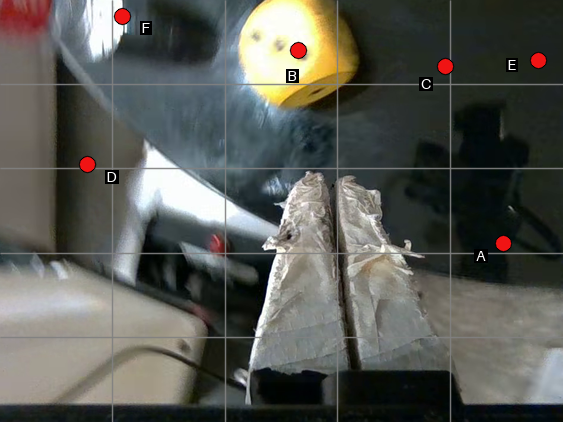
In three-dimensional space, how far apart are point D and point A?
100.9 cm
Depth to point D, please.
99.5 cm
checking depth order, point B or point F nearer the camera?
Point B
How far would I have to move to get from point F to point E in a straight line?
30.5 cm
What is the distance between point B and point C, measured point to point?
8.6 cm
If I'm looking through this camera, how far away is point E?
19.3 cm
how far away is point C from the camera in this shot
21.4 cm
